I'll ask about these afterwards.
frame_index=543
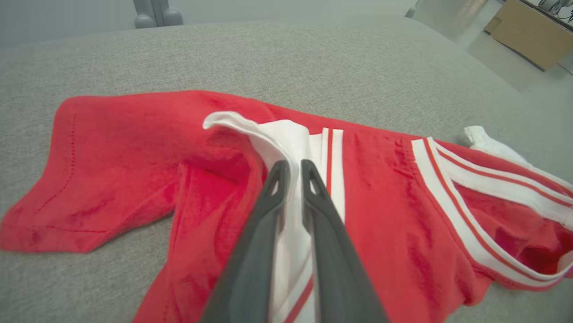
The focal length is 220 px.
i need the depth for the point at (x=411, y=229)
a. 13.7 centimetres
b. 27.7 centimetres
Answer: a.
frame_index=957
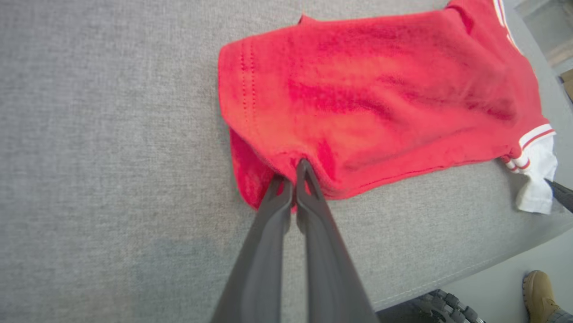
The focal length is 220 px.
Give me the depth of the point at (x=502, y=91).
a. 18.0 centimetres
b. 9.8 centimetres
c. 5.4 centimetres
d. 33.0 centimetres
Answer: a.
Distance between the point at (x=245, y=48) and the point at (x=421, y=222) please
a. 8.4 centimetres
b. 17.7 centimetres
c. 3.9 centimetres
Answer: b.
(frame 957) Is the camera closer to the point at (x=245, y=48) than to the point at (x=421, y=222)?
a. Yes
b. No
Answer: a.
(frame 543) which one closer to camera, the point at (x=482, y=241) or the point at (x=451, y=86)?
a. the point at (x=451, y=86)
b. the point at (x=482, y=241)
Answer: b.
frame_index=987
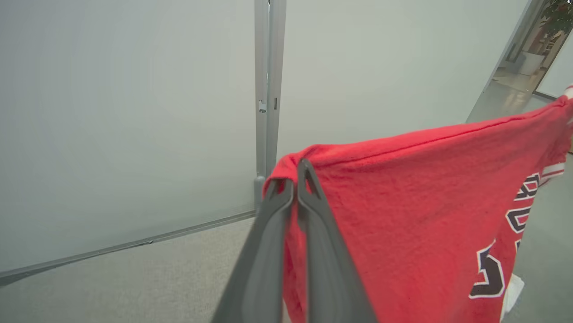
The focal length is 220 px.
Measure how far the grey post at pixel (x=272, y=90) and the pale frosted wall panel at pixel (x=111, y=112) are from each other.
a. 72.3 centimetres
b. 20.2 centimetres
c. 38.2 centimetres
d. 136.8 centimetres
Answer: c.
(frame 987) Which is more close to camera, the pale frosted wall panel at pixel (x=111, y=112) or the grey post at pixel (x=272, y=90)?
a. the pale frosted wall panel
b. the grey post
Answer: a.
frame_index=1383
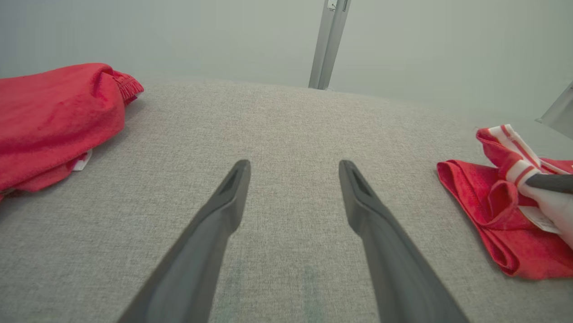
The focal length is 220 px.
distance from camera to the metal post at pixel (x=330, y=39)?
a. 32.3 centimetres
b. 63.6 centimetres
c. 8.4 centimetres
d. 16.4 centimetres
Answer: b.
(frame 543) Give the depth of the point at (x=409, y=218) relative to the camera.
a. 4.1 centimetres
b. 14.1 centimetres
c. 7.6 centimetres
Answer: b.
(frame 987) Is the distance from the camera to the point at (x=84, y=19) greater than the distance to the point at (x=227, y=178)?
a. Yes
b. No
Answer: b.
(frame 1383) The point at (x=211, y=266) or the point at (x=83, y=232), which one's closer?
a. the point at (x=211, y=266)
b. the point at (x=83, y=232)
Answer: a.
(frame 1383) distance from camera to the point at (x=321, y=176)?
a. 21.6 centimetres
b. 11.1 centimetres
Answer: a.
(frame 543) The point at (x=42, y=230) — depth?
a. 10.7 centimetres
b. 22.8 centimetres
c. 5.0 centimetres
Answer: a.
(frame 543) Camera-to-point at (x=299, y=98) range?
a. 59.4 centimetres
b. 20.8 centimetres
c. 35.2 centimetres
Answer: b.
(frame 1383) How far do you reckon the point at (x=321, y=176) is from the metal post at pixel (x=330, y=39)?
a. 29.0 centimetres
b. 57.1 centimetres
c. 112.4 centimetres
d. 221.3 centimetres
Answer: b.
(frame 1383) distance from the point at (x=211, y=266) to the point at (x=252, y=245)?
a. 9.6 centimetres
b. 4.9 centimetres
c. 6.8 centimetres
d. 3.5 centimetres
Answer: a.
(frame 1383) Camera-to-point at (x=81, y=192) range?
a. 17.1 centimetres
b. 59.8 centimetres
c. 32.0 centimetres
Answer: a.
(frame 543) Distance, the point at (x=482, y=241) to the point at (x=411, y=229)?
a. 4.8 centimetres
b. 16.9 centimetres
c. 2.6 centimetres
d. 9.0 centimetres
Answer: a.
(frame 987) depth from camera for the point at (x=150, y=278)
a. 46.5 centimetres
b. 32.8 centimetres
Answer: b.
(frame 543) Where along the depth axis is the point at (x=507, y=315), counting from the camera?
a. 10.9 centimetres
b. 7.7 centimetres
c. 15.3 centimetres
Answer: c.
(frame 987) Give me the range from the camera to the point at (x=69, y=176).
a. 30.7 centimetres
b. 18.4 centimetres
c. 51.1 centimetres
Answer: c.
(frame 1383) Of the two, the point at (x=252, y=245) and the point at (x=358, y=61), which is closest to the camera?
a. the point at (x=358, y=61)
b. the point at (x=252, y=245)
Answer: b.
